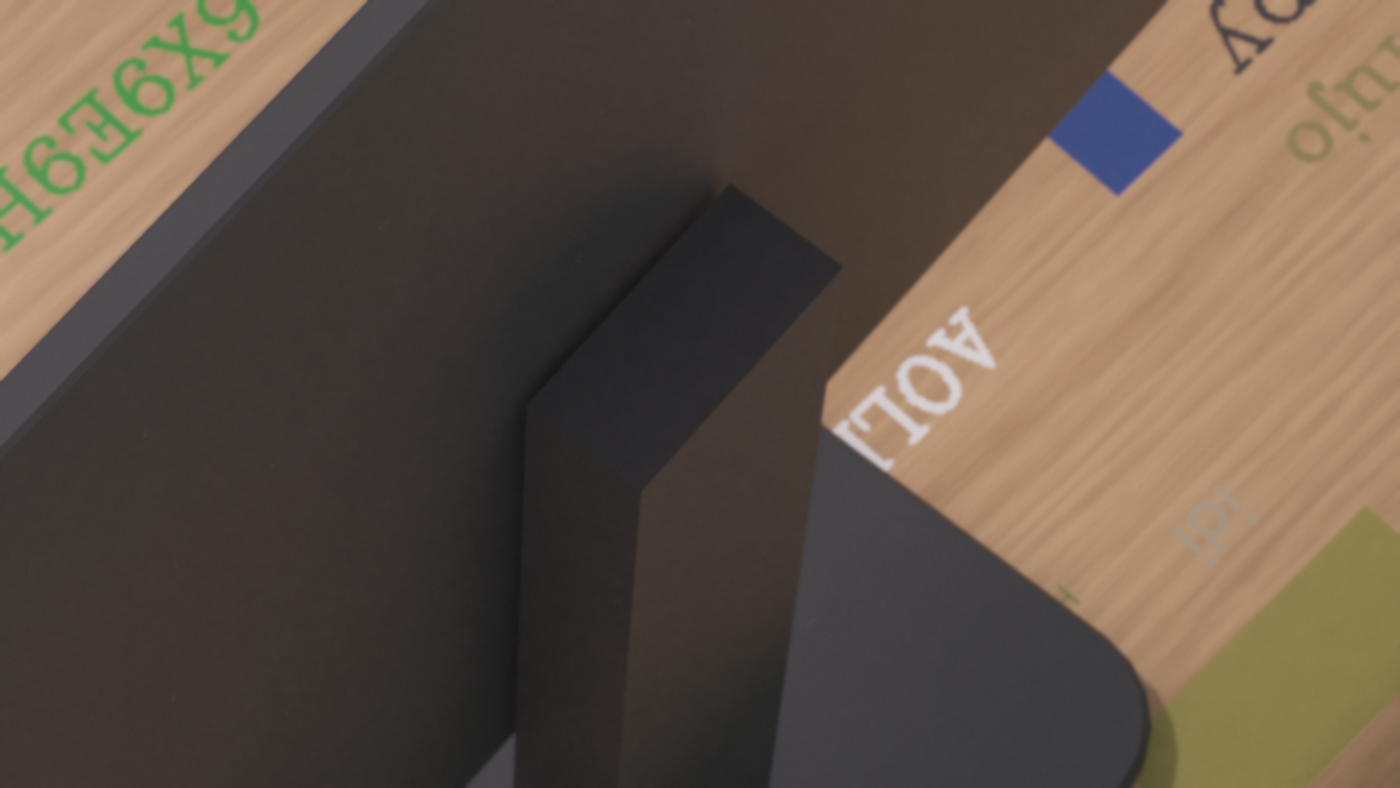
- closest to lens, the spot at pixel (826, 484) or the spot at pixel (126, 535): spot at pixel (126, 535)
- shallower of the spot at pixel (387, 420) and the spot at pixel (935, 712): spot at pixel (387, 420)
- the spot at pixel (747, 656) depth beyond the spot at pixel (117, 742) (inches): 8.3
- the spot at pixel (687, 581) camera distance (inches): 42.1
